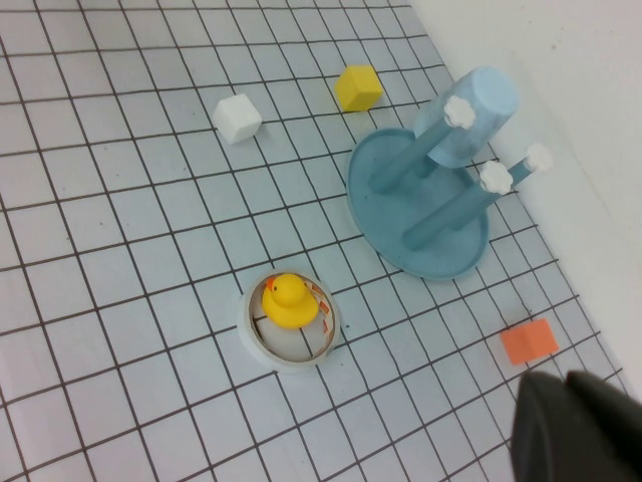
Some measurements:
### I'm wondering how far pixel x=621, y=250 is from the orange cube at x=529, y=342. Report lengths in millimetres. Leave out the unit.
169

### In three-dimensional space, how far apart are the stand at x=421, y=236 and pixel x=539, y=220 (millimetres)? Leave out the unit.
222

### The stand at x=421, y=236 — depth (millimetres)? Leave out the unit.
622

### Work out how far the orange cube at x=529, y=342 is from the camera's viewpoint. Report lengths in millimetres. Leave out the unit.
632

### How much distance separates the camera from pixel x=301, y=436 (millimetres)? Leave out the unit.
510

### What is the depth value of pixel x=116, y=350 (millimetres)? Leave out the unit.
471

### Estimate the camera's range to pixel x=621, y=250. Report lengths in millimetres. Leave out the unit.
693

